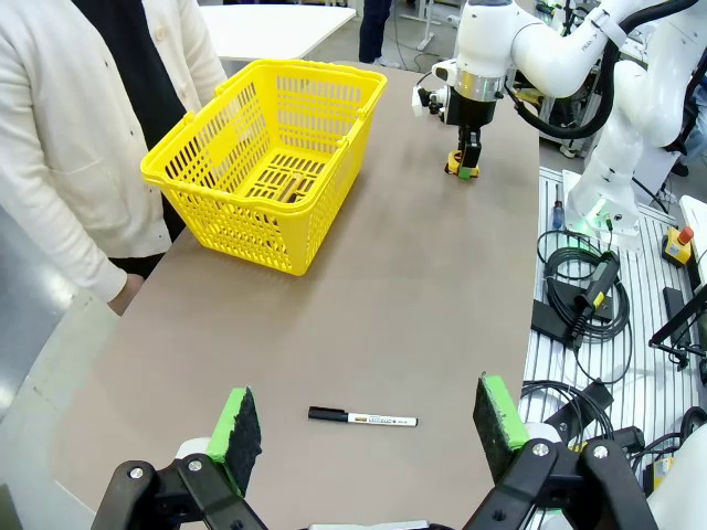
> how much deeper in the frame is the spot at column 204, row 60 than the white marker @ column 362, row 419
Measure in centimeters. Digits only.
21.1
> how much deeper in the frame is the spot at column 424, row 34 than the spot at column 40, row 357
Measure in centimeters. Digits only.
191.5
> how much deeper in the frame is the spot at column 38, row 359 than the spot at column 266, row 286
Measure in centimeters. Digits only.
78.7
> Guess how far the spot at column 672, row 210 is from the lens. Measure in centimeters. Digits only.
199.8
